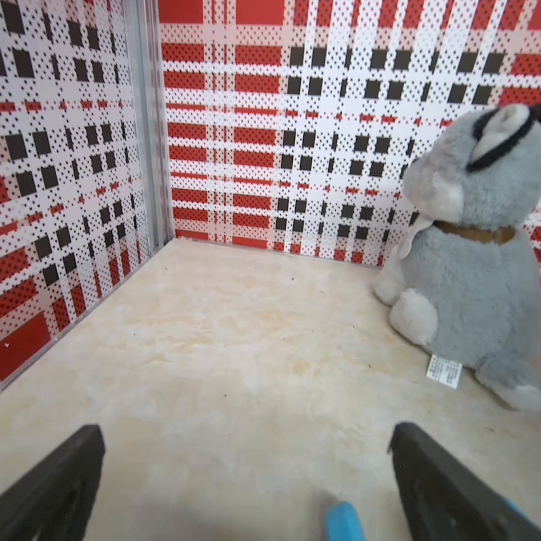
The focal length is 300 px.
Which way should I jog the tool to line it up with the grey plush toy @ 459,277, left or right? right
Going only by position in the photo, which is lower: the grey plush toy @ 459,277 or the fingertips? the fingertips
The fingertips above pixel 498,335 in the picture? no
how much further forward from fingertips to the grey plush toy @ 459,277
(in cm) 19.1 cm
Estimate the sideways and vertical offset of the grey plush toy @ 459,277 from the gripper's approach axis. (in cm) 20.2 cm to the right; 4.9 cm down
